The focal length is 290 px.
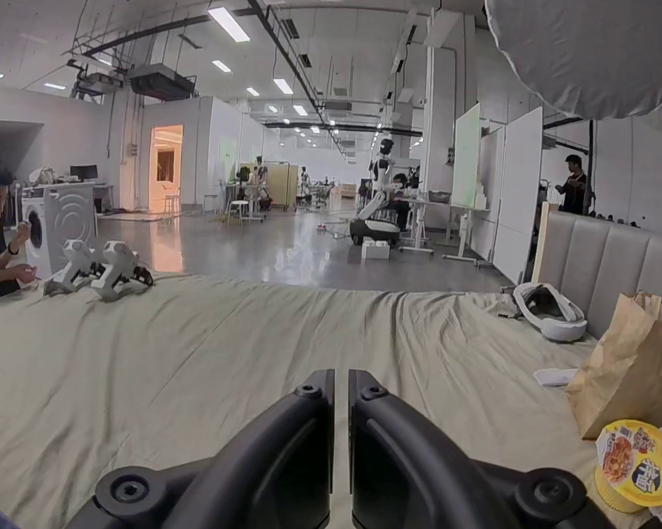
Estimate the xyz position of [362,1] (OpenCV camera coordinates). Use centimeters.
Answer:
(59.1, -527.1, 427.3)

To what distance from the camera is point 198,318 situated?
0.720m

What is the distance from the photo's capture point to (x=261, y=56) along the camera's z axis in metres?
5.708

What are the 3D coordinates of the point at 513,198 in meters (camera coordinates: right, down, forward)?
(1.927, -0.690, 2.652)

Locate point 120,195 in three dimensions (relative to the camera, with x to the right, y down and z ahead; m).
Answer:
(-5.049, -1.588, 5.715)

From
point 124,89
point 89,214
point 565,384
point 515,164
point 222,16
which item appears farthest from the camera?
point 124,89

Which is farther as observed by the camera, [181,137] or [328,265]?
[181,137]

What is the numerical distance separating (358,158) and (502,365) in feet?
22.303

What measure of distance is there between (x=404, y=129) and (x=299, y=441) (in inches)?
294.75

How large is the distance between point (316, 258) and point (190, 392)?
3.077 meters

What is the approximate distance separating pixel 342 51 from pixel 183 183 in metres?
5.058

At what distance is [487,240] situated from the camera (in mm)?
3414

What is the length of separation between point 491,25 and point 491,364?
1173 millimetres

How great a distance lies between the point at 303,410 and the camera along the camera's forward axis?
79mm

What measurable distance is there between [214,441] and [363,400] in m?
0.391

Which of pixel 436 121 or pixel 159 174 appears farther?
pixel 159 174

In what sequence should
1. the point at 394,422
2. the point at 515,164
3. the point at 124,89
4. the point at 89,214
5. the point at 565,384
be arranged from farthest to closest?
the point at 124,89, the point at 515,164, the point at 89,214, the point at 565,384, the point at 394,422

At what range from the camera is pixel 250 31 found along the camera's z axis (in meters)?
4.132

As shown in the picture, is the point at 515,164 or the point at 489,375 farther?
the point at 515,164

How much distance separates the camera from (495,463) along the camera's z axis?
0.321 m

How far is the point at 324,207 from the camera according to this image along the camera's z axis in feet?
21.990

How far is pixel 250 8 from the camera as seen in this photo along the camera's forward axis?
324.7 cm

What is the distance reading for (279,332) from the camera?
697 millimetres
